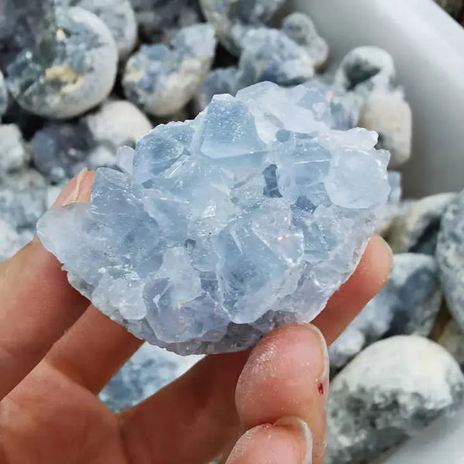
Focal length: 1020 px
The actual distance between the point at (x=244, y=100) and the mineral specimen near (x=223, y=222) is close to 1.1 inches.
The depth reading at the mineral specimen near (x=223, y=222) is 7.7 inches.
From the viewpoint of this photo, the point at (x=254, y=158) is 7.8 inches away.
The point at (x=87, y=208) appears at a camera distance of 8.0 inches.
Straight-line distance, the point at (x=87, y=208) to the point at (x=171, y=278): 0.9 inches.
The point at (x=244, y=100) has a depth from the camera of 8.1 inches.
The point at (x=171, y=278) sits 7.6 inches from the camera.
